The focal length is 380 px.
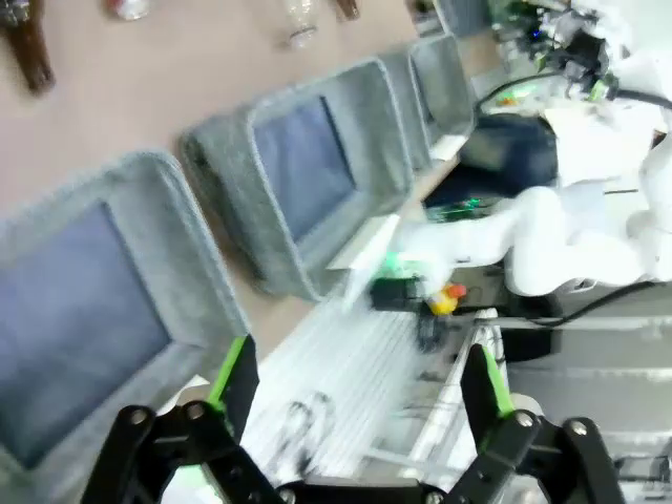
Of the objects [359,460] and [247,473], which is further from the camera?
[359,460]

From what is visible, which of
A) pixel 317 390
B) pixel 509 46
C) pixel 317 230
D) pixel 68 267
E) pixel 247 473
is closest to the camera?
pixel 247 473

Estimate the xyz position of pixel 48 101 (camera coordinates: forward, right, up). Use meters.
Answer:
(0.259, -0.266, 0.145)

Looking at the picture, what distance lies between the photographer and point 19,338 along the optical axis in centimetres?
24.0

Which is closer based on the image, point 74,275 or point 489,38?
point 74,275

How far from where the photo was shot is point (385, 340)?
921 millimetres

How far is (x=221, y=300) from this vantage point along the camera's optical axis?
1.064 feet

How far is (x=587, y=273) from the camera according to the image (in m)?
0.66

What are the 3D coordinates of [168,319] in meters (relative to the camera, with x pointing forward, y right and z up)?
(0.347, -0.165, -0.061)

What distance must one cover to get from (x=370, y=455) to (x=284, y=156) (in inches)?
29.32

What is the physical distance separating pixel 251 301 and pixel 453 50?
682 mm

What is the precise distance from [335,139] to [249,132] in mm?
269

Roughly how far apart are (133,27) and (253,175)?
0.23 meters

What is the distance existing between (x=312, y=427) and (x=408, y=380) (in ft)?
1.26

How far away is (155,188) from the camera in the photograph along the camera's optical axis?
0.30m

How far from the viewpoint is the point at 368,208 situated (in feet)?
1.92

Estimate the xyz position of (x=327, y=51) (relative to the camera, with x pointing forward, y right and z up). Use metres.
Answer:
(0.554, -0.014, 0.332)

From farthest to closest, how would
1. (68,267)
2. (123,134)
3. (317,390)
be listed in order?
(317,390) > (123,134) > (68,267)

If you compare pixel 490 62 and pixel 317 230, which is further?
pixel 490 62

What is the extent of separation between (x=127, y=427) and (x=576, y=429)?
0.12 meters

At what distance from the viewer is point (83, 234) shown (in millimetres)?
290

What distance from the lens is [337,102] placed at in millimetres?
535

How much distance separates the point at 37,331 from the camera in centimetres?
25.3
